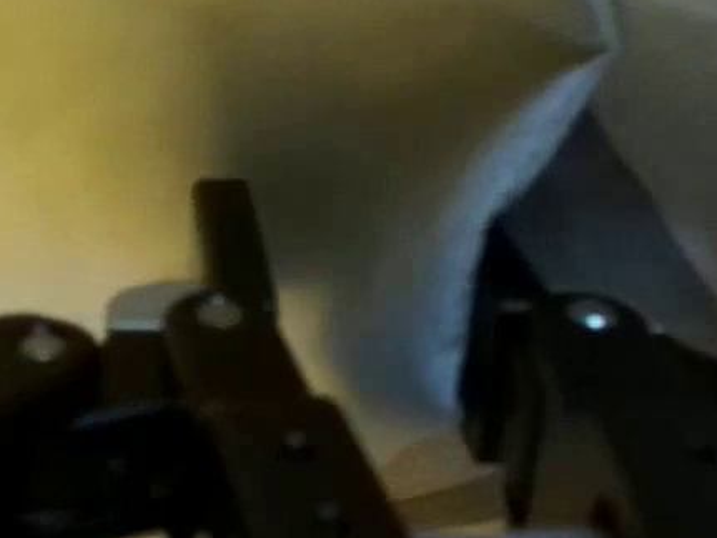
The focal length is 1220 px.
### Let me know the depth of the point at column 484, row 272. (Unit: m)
Around 0.154 m.

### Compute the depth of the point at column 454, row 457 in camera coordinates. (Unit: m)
Around 0.193 m.

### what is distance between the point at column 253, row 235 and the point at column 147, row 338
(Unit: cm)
Around 2.5 cm.

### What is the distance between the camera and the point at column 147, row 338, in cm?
Around 12.9 cm.

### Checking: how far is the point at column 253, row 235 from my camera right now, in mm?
Around 149 mm.

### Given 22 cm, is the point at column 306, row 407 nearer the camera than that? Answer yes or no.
Yes.

